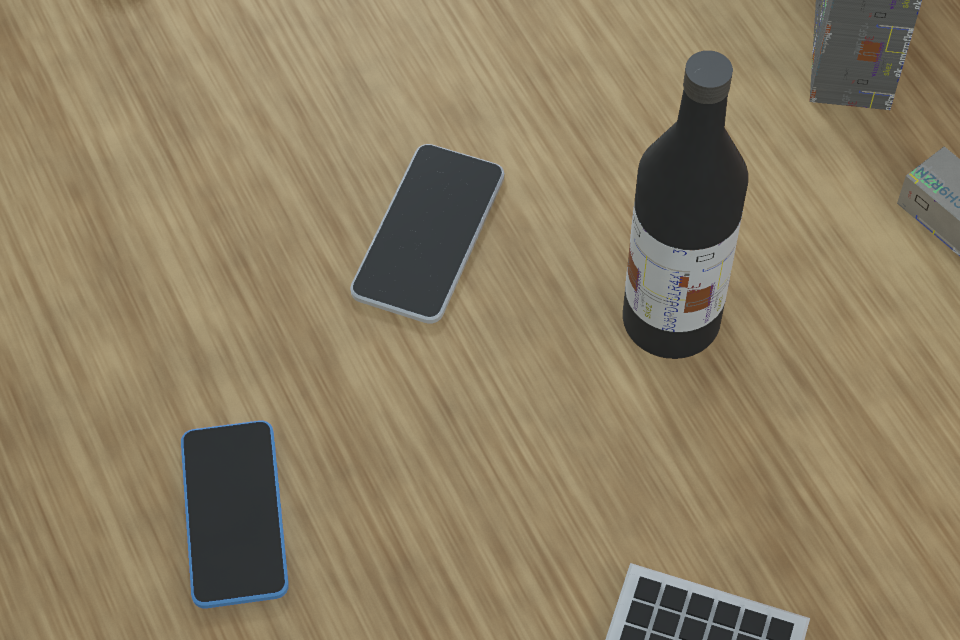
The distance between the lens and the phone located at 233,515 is 135 cm.
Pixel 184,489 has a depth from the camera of 136 cm.
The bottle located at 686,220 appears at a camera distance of 126 cm.
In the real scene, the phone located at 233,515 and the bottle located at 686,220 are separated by 39 cm, point to point.
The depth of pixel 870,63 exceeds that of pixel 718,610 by 20 cm.
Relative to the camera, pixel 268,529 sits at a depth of 134 cm.
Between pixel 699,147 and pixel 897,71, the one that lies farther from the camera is pixel 897,71.
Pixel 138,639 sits 131 cm from the camera.
